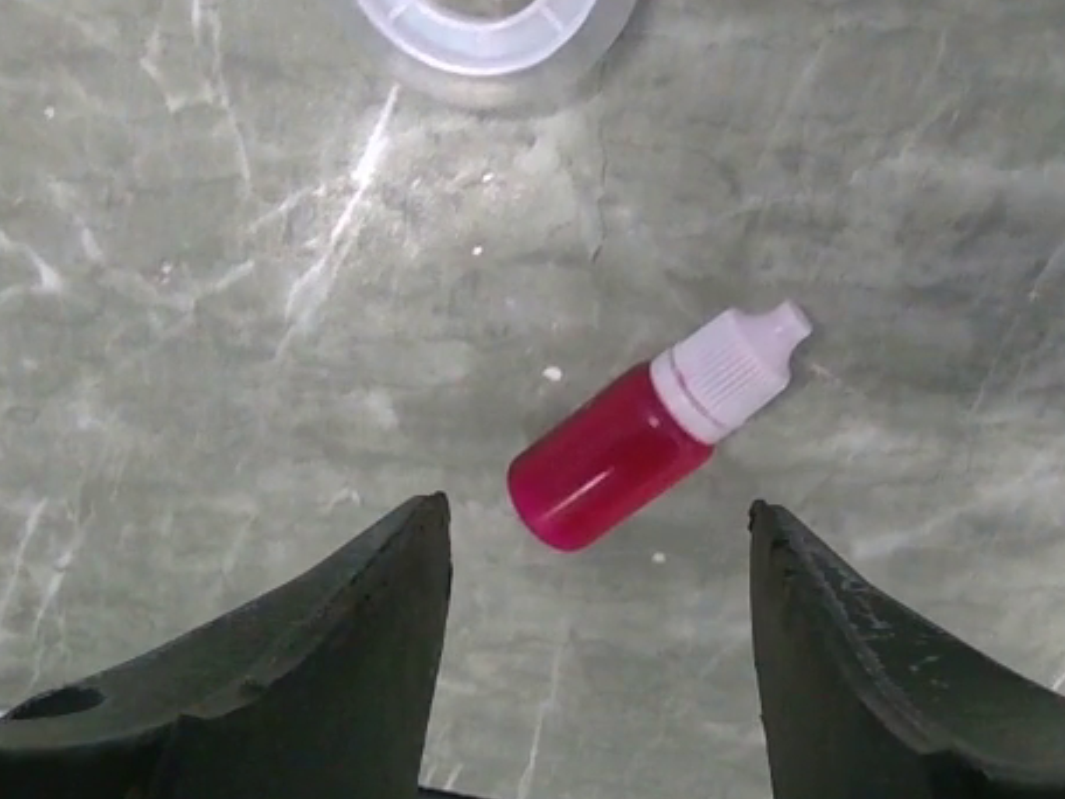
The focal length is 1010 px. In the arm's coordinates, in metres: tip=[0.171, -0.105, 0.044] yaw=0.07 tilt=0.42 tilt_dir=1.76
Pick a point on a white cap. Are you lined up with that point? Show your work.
White cap: pixel (720, 372)
Going straight down, the gripper lands at: (610, 449)
Offset right in the picture ~ 0.018 m
Offset up in the picture ~ 0.014 m
Picture right, in the arm's axes = (cos(yaw), sin(yaw)) = (cos(0.07), sin(0.07)) = (0.998, 0.070)
Picture up, in the arm's axes = (-sin(yaw), cos(yaw)) = (-0.070, 0.998)
Move = offset right * picture right + offset up * picture up = 0.018 * (0.998, 0.070) + 0.014 * (-0.070, 0.998) = (0.017, 0.015) m
New position = tip + move = (0.171, -0.105) + (0.017, 0.015) = (0.188, -0.090) m
Length of the move = sqrt(0.017**2 + 0.015**2) = 0.023 m
Lined up (within 0.02 m)? 0.023 >= 0.02, so no
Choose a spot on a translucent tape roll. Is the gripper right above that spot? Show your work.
Translucent tape roll: pixel (507, 61)
Going straight down, the gripper lands at: (610, 449)
Offset right in the picture ~ -0.017 m
Offset up in the picture ~ 0.059 m
Picture right, in the arm's axes = (cos(yaw), sin(yaw)) = (cos(0.07), sin(0.07)) = (0.998, 0.070)
Picture up, in the arm's axes = (-sin(yaw), cos(yaw)) = (-0.070, 0.998)
Move = offset right * picture right + offset up * picture up = -0.017 * (0.998, 0.070) + 0.059 * (-0.070, 0.998) = (-0.021, 0.058) m
New position = tip + move = (0.171, -0.105) + (-0.021, 0.058) = (0.150, -0.047) m
Length of the move = sqrt((-0.021)**2 + 0.058**2) = 0.062 m
Lined up (within 0.02 m)? 0.062 >= 0.02, so no
